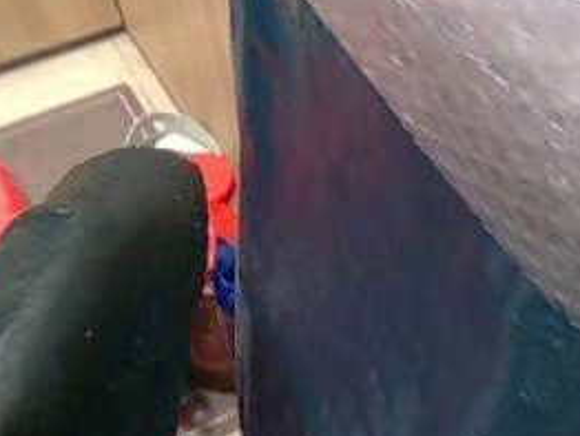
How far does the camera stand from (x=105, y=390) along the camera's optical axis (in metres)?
0.069

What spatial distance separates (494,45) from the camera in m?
0.137

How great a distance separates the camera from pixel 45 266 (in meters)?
0.070

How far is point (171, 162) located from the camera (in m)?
0.093

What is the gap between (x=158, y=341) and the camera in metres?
0.080

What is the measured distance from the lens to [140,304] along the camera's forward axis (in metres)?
0.077

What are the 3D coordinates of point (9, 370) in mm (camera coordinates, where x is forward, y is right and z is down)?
(62, -18, 10)

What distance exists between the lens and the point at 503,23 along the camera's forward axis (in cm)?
13.1

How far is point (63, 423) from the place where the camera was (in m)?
0.063

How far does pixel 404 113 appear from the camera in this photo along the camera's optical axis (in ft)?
0.644

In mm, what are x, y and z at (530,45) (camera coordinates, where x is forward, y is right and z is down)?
(127, 35, -25)

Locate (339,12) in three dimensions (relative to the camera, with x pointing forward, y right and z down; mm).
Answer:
(206, 12, -48)
